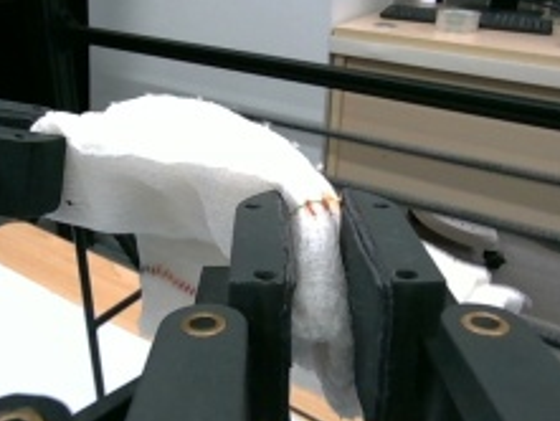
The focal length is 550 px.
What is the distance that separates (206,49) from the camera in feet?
4.05

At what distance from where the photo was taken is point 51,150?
0.15 m

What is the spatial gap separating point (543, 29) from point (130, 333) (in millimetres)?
1290

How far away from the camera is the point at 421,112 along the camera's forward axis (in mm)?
1390

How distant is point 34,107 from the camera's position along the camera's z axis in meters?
0.17

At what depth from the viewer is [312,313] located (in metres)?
0.09

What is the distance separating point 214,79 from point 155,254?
5.048 ft

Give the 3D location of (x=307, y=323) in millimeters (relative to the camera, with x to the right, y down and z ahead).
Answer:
(4, 18, 91)

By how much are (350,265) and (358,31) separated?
4.468ft

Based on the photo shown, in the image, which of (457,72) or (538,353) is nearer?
(538,353)

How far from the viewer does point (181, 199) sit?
0.13 meters

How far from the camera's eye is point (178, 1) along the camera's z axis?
61.81 inches

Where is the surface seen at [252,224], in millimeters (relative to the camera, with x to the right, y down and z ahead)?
(-5, 2, 93)

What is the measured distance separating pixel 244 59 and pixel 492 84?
1.834ft

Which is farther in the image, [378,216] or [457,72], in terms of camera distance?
[457,72]

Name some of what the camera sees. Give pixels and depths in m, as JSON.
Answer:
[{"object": "towel-like weave", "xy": [173, 168], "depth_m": 0.133}]

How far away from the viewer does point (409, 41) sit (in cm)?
130.2

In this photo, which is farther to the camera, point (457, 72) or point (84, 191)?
point (457, 72)
